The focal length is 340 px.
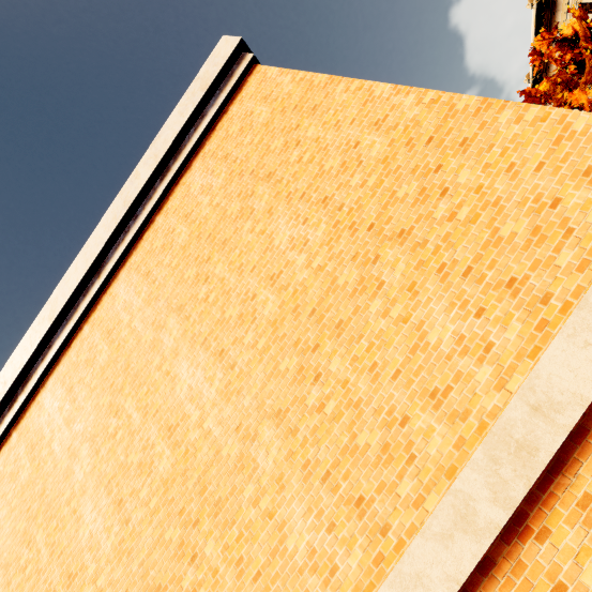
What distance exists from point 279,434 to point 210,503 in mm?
1128

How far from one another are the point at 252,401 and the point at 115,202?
491 centimetres

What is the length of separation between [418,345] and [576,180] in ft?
6.42

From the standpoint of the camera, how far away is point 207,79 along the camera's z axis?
20.5 ft

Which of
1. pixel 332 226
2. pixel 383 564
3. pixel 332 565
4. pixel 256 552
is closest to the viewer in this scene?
pixel 383 564

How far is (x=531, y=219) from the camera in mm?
2932

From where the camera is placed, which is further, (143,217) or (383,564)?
(143,217)

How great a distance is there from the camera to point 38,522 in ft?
17.1

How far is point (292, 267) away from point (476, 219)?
206 cm

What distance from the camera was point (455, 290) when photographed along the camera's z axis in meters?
3.09

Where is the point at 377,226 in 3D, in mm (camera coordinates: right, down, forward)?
(904, -771, 3739)

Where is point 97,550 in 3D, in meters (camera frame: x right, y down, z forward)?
(-2.47, 3.18, 4.40)

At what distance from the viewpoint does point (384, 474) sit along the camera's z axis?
2928mm

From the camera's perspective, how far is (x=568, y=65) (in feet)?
46.3

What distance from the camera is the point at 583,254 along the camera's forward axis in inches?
104

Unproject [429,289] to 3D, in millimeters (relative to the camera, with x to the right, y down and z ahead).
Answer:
(1285, -64, 3218)

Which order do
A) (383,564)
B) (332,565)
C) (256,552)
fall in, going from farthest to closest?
(256,552)
(332,565)
(383,564)

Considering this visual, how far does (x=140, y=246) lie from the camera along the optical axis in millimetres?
6124

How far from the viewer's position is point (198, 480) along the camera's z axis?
3938mm

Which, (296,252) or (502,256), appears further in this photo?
(296,252)

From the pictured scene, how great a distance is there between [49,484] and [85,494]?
94 cm

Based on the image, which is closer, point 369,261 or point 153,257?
point 369,261

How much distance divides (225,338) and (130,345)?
194 centimetres
